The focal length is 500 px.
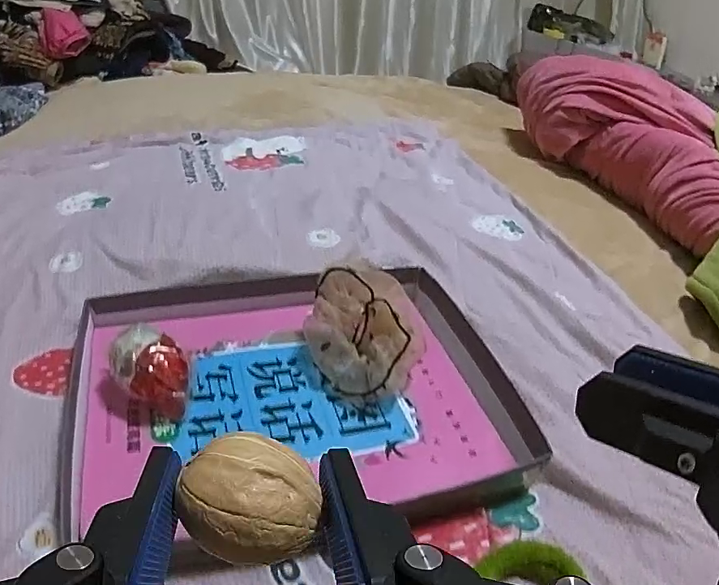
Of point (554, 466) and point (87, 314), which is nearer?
point (554, 466)

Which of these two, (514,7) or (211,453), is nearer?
(211,453)

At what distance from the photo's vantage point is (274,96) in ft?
3.846

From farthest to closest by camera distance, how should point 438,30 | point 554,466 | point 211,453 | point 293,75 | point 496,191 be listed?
point 438,30, point 293,75, point 496,191, point 554,466, point 211,453

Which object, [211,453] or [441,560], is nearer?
[441,560]

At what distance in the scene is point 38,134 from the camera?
0.870m

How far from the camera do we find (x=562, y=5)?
110.09 inches

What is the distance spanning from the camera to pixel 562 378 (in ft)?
1.338

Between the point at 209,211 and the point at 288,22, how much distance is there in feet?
6.900

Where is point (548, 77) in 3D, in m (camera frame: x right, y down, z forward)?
(0.399, -0.431, 0.901)

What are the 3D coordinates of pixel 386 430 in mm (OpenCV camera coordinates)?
(20, 95, 341)

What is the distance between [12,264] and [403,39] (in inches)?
103.86

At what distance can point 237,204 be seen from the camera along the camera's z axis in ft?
1.924

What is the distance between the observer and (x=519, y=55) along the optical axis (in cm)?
151.1

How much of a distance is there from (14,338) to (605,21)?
3900 mm

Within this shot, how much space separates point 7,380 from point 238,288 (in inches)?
8.25

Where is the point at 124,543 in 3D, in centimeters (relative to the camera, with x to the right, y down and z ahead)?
(-4.0, 4.5, 7.4)

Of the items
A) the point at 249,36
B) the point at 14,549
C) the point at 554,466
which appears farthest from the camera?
the point at 249,36

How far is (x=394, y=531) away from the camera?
0.088m

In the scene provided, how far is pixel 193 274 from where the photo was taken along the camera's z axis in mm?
442

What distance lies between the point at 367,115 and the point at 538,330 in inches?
30.01

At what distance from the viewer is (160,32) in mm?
1599

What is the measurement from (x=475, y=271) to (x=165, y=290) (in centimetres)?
31.6
